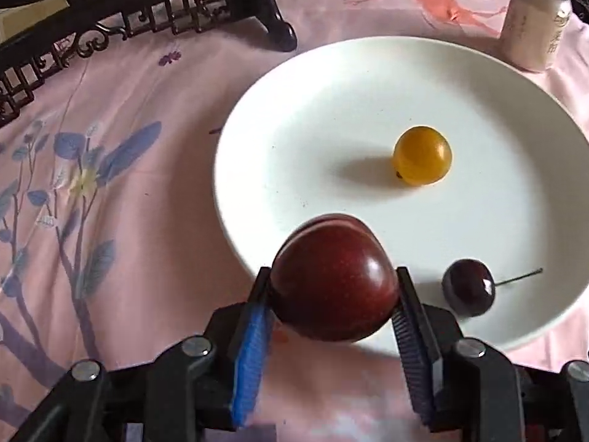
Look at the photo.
Robot gripper fingers open to 0.05 m: is the small yellow fruit at (422, 154) too wide to fit between them?
(A) No
(B) Yes
-> (A) No
Image question: is the dark cherry up or down from the white plate at (307, 110)?
(A) down
(B) up
-> (A) down
Imagine someone sliding the dark red plum over to the dark cherry. Right or left, in the image?
(A) right
(B) left
-> (A) right
